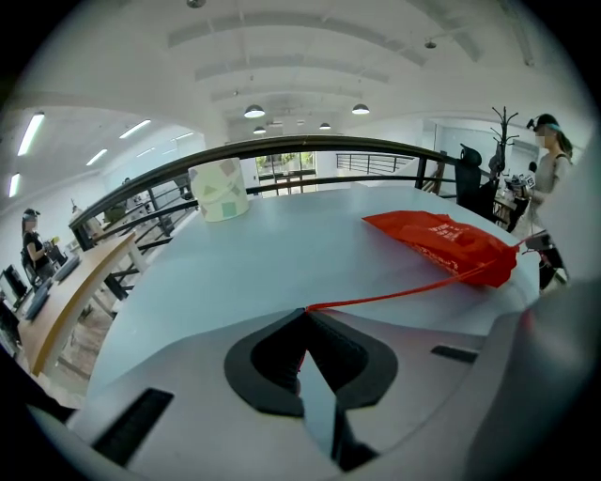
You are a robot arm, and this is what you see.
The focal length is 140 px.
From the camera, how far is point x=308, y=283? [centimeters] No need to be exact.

Roughly 20 cm

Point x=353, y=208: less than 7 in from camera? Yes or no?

No

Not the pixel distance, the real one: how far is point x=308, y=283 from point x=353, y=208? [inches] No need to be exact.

Roughly 13 in

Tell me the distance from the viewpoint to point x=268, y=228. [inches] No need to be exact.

Roughly 14 in

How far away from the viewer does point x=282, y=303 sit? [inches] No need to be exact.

Roughly 7 in

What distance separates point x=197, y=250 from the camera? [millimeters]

Roughly 286 mm

